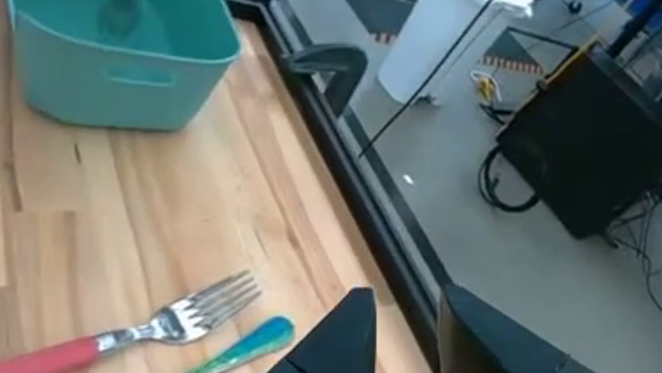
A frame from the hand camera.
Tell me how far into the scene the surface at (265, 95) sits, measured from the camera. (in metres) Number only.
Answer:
0.539
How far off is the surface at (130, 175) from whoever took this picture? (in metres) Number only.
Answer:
0.399
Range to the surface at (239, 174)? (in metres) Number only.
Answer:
0.449
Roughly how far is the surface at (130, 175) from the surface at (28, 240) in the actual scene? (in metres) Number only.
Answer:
0.085
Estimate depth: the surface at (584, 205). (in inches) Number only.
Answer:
90.0
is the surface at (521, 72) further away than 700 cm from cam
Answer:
no
